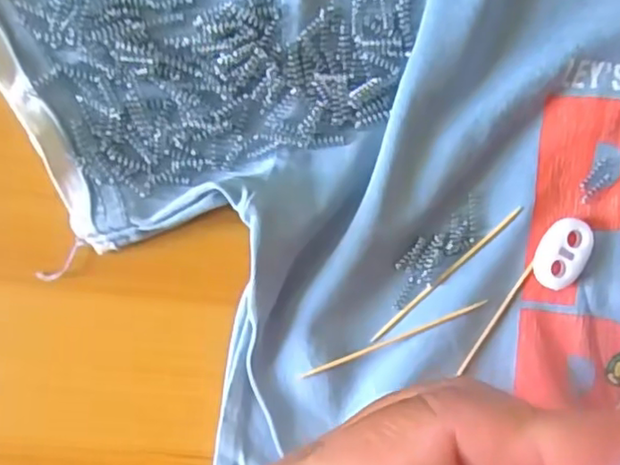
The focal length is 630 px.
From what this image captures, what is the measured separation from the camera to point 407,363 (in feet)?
0.618

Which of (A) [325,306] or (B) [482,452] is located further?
(A) [325,306]

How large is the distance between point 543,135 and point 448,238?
0.043 metres

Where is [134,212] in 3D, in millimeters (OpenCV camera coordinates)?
(-49, -4, 193)

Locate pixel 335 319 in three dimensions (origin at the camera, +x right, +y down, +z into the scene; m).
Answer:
(0.008, 0.027, 0.189)

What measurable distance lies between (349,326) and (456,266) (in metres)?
0.038

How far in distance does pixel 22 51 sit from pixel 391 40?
102mm

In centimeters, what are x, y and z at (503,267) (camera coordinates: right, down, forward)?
(6.1, 1.1, 19.1)

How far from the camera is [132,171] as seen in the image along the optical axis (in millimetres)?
196

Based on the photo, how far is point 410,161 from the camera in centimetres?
18.5

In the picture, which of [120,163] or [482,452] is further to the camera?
[120,163]

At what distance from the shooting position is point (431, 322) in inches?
7.42

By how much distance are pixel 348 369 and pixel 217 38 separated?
102 millimetres

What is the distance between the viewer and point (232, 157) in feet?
0.642

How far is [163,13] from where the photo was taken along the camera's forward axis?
0.198 m

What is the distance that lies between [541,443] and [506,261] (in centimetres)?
9.3

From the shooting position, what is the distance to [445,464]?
105 mm

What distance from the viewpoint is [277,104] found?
0.194 m

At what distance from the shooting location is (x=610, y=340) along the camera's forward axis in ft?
0.623

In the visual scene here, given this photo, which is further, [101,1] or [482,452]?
[101,1]

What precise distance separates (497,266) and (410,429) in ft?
0.311
